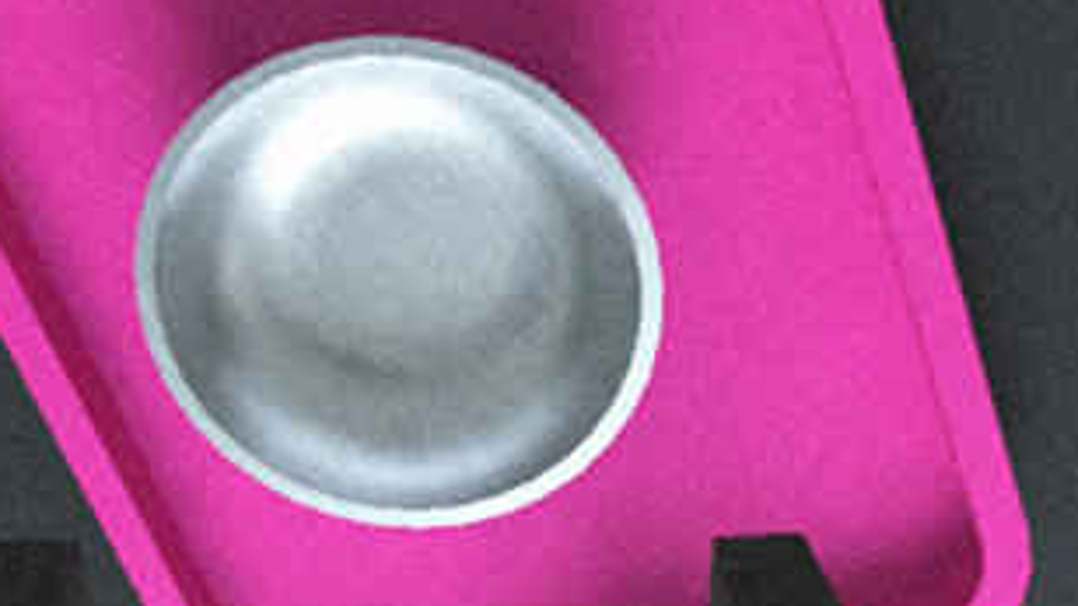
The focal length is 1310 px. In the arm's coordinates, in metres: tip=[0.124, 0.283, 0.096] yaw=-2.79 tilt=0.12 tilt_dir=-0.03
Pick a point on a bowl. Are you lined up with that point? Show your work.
Bowl: at (397, 281)
Where the gripper would land: (492, 227)
Gap right in the picture ≈ -0.017 m
Gap up in the picture ≈ -0.011 m
Picture right, in the arm's axes = (cos(yaw), sin(yaw)) = (cos(-2.79), sin(-2.79)) = (-0.939, -0.344)
Picture up, in the arm's axes = (-sin(yaw), cos(yaw)) = (0.344, -0.939)
Move = gap right × picture right + gap up × picture up = -0.017 × (-0.939, -0.344) + (-0.011) × (0.344, -0.939) = (0.012, 0.016) m
Target = tip + move = (0.124, 0.283) + (0.012, 0.016) = (0.136, 0.299) m
Distance to move = √(0.012² + 0.016²) = 0.02000 m
Lined up (within 0.02 m)? 0.02000 ≥ 0.02, so no
